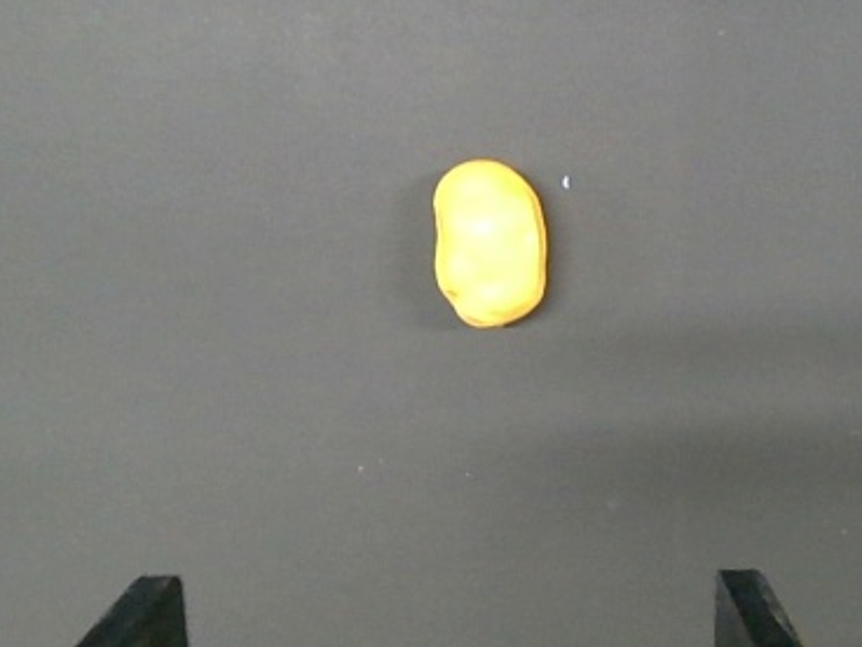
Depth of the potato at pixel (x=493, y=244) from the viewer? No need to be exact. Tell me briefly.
The estimated depth of the potato at pixel (x=493, y=244) from the camera is 50cm.

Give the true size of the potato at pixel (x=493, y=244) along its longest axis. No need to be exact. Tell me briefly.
The real-world length of the potato at pixel (x=493, y=244) comes to approximately 9cm.

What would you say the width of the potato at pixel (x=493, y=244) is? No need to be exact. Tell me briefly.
Edge to edge, the potato at pixel (x=493, y=244) spans 7cm.

